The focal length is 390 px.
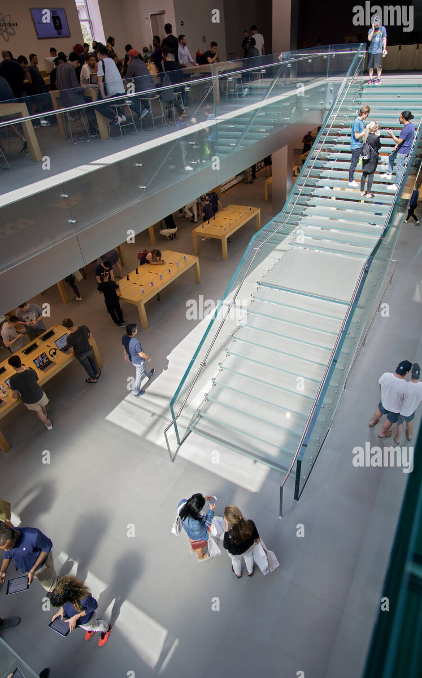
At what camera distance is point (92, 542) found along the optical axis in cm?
491

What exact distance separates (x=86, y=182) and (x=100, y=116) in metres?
1.57

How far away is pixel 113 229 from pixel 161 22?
14.1m

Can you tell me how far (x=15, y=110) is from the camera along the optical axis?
649 cm

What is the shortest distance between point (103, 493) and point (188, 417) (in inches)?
65.1

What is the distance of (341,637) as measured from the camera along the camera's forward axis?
3825 mm

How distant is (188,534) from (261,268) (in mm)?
4972

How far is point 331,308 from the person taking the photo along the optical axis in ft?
22.9

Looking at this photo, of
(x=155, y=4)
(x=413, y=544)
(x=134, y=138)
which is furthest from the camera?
(x=155, y=4)

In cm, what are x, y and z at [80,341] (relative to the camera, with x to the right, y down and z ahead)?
(-219, 4, 657)

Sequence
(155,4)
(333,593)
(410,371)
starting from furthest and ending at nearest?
(155,4) → (410,371) → (333,593)

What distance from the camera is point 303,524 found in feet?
15.6

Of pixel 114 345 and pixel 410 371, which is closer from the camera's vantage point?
pixel 410 371

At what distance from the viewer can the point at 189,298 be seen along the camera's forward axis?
9.35 meters

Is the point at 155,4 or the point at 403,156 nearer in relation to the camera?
the point at 403,156

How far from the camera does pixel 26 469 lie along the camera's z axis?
19.3 feet

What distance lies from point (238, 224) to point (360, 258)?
398 centimetres

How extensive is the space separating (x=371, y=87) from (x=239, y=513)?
1138 centimetres

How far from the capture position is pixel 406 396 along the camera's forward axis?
4.85m

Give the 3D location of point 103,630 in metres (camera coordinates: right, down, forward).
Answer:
(-1.08, 2.92, 3.95)

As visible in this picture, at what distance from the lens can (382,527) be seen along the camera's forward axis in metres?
4.59

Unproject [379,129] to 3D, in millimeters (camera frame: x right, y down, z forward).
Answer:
(4151, -5169, 9524)

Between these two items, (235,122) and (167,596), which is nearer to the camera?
(167,596)
